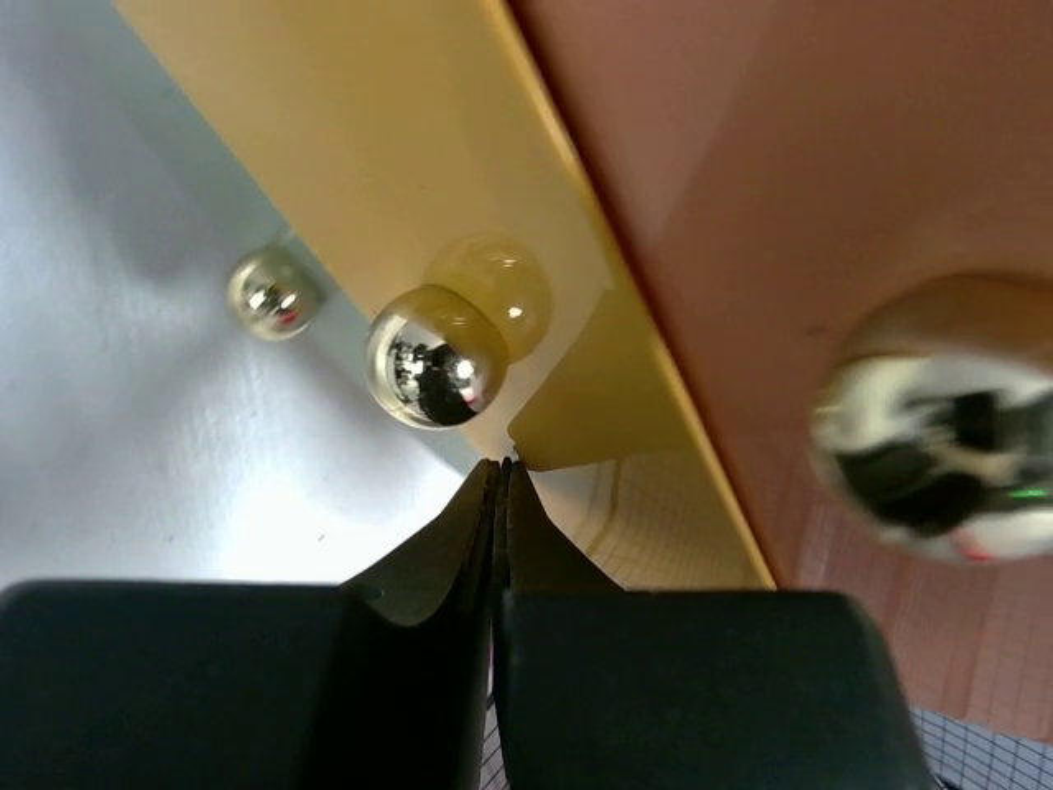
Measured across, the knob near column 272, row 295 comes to 2.5 cm.
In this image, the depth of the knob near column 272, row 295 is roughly 19.8 cm.
